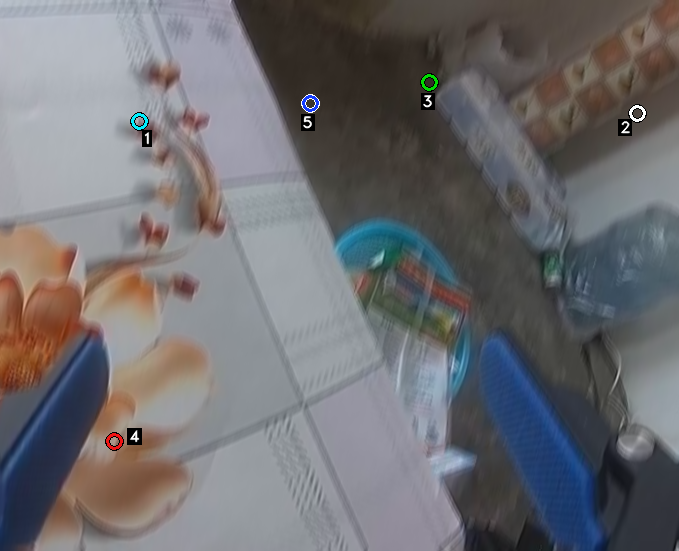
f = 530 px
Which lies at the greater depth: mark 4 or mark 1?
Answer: mark 1
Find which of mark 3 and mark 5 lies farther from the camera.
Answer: mark 3
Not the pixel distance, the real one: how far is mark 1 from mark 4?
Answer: 12.8 centimeters
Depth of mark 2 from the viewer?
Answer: 134.4 centimeters
